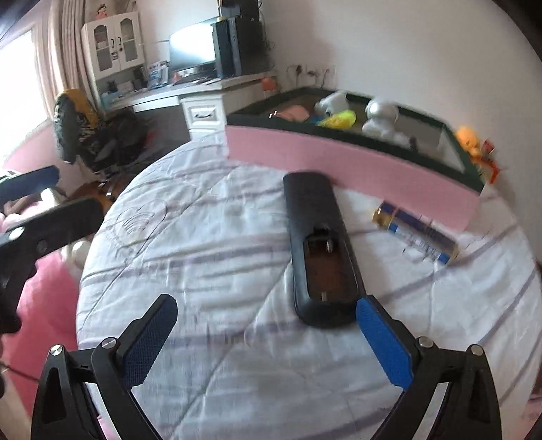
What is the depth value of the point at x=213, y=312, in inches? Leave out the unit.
4.6
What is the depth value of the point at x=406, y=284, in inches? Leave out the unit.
4.8
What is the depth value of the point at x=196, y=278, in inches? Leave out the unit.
5.3
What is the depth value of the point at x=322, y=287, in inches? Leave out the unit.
4.5
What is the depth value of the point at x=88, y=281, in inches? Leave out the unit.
5.2
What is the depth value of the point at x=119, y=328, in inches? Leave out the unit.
4.0
